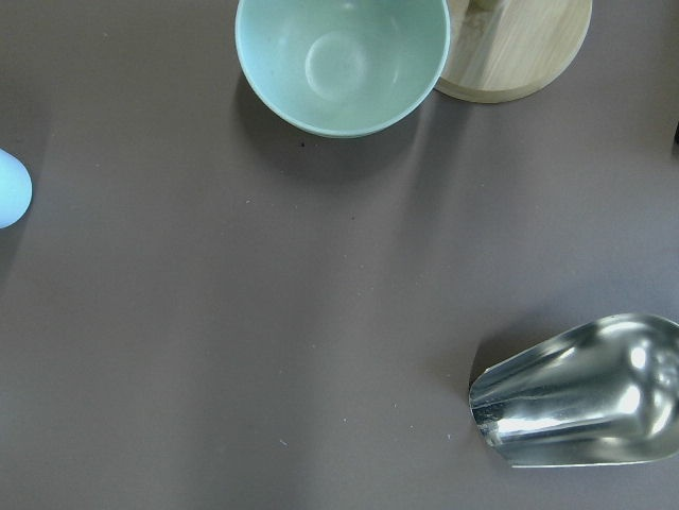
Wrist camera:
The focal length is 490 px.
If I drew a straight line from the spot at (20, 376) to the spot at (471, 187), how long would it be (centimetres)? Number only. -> 35.8
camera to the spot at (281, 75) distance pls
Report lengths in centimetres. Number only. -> 34.5
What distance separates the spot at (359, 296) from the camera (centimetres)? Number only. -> 35.9
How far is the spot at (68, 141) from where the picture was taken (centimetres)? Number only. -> 36.4
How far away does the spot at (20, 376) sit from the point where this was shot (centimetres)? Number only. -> 35.6
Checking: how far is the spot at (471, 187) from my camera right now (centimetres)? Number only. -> 36.2
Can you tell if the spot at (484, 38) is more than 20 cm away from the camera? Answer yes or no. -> Yes
